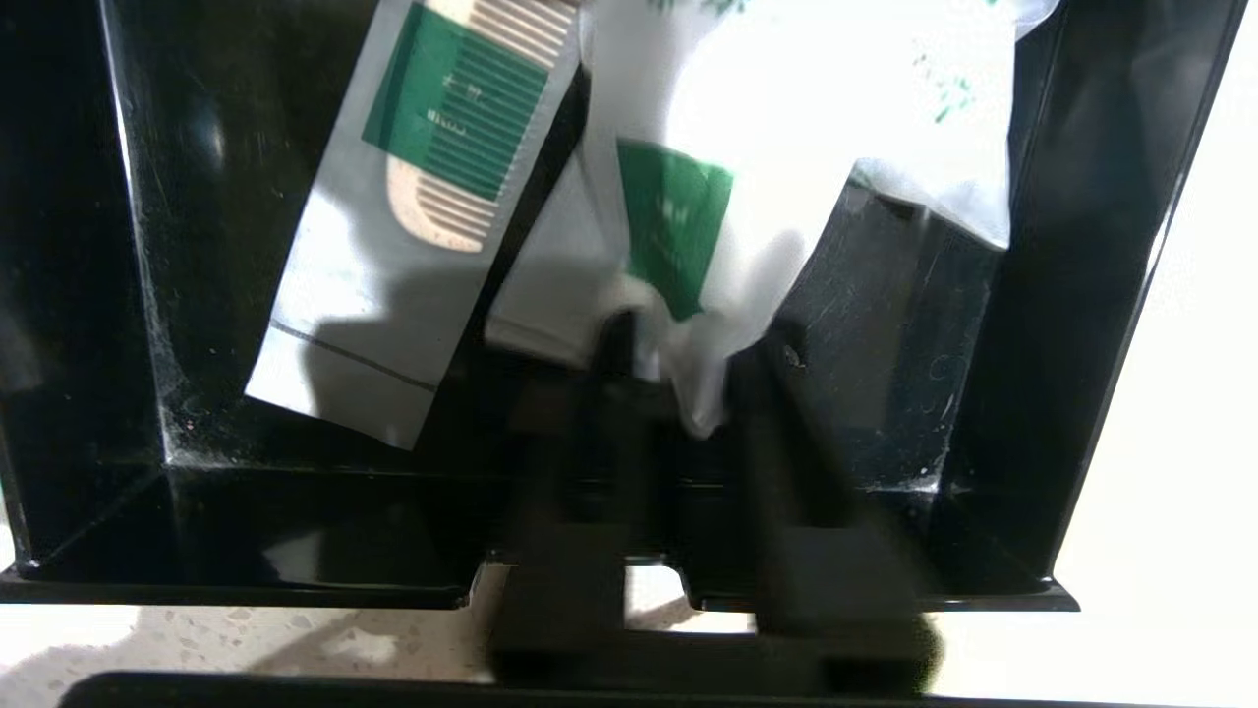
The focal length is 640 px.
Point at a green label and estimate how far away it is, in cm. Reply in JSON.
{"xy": [679, 188], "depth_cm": 11.4}
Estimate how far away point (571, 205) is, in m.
0.137
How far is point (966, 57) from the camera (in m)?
0.116
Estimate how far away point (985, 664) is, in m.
0.209
